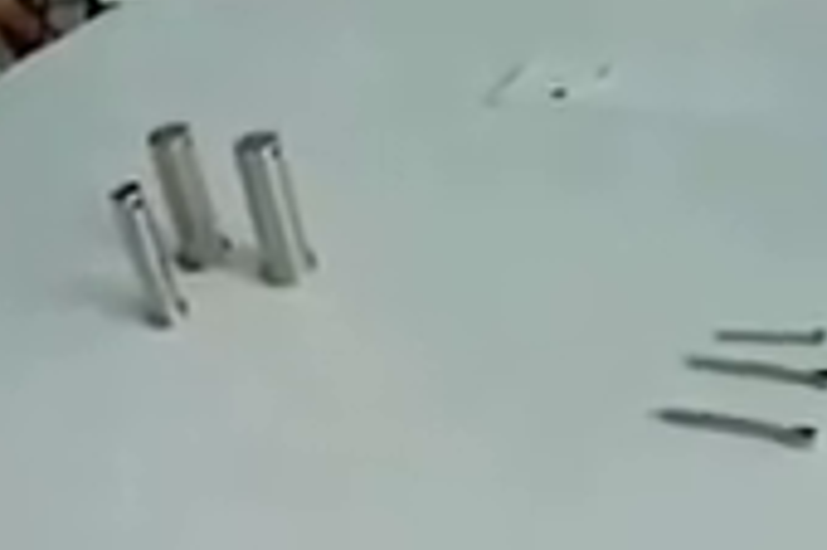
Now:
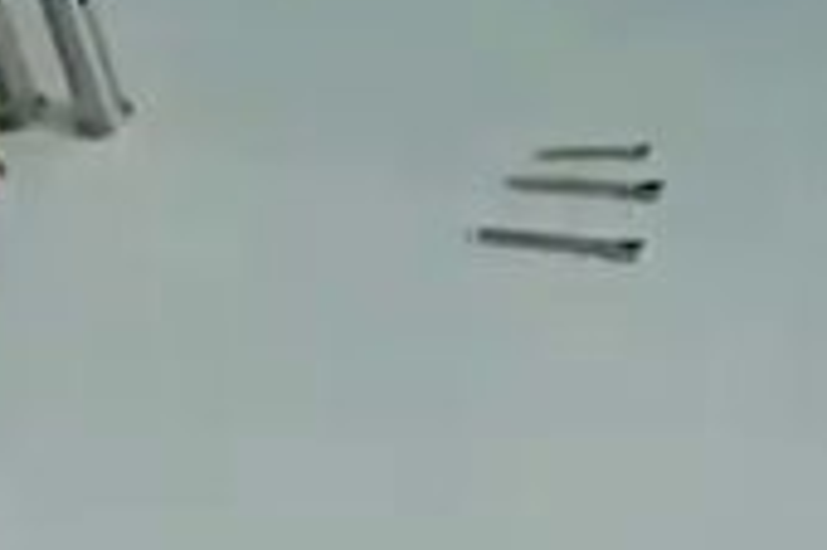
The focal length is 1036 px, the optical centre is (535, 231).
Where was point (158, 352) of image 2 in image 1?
[340, 505]
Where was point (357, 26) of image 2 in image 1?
[541, 194]
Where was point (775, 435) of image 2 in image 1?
out of view
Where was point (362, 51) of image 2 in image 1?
[546, 219]
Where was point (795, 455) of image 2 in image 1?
out of view
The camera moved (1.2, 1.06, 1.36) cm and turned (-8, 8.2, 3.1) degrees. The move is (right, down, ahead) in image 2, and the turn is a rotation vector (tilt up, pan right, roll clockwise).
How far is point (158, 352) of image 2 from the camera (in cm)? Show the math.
In image 1: (340, 505)
Lens distortion: too large to triangulate
Depth ≈ 30.3 cm
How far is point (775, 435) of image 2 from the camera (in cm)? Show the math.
In image 1: out of view, so can't triangulate
Depth ≈ 26.5 cm
